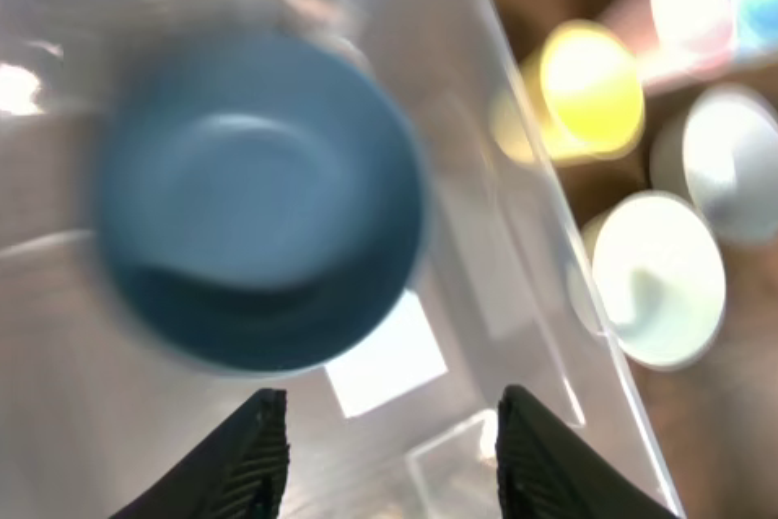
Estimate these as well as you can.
Compared with the fingertips, the container located at <12, 21> sits off to the side by 210 mm left.
To reach the blue bowl located at <262, 186>, the hand has to go left.
The container located at <12, 21> lies ahead of the gripper tips, along the gripper axis, by 250 mm.
Relative to where the jaws point in the wrist view, the container located at <12, 21> is 46 mm up.
